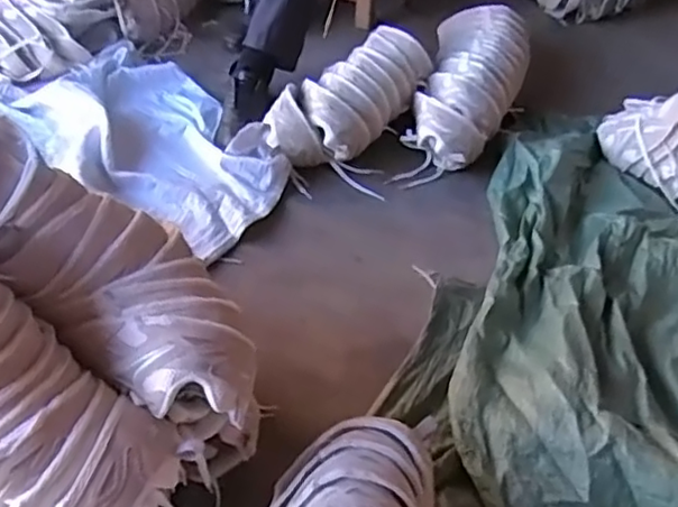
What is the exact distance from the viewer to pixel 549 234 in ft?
3.871

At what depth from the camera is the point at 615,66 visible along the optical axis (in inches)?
82.20

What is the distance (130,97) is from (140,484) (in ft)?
3.539

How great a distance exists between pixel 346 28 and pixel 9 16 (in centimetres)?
80.7

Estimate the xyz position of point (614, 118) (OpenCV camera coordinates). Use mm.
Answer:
(541, -266, 1361)

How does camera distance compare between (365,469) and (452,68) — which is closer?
(365,469)

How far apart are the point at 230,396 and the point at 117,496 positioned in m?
0.133

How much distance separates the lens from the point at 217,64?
1.696 m

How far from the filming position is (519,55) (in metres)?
1.518

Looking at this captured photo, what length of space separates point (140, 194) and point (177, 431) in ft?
2.226

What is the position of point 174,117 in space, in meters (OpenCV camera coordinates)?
(-0.346, -0.287, 1.457)

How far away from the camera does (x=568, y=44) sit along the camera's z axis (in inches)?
81.83

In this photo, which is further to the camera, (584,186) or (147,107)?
(147,107)

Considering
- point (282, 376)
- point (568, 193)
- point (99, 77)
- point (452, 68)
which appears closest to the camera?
point (282, 376)

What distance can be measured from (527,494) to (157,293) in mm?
501

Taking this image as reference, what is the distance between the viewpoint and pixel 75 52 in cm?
158.9

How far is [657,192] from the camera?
132.5 centimetres

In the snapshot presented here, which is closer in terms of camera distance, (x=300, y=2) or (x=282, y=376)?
(x=282, y=376)

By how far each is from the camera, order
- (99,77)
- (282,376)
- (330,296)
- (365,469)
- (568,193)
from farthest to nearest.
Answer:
(99,77) → (568,193) → (330,296) → (282,376) → (365,469)

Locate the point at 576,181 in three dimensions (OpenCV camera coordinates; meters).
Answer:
(0.450, -0.137, 1.314)

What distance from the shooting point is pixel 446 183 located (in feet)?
4.413

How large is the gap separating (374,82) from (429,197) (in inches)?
9.97

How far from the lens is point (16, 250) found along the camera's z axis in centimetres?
69.7
